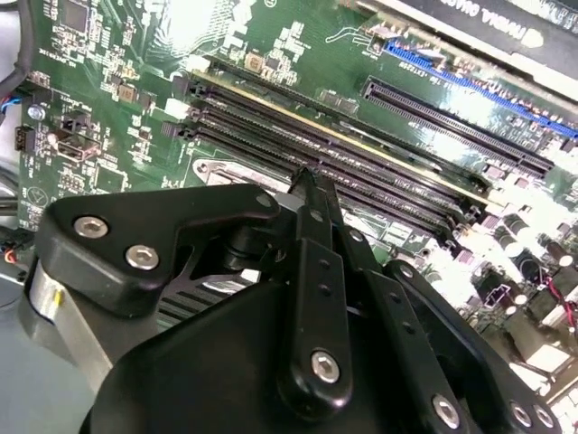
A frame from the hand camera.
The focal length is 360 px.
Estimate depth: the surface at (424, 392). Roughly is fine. Close to 7 cm.
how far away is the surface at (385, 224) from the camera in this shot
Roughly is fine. 19 cm, roughly.
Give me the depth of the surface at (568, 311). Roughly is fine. Estimated at 16 cm.
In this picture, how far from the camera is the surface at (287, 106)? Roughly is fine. 14 cm.
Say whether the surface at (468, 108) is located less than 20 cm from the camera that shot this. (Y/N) Y
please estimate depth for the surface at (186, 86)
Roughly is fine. The camera is 15 cm from the surface at (186, 86).
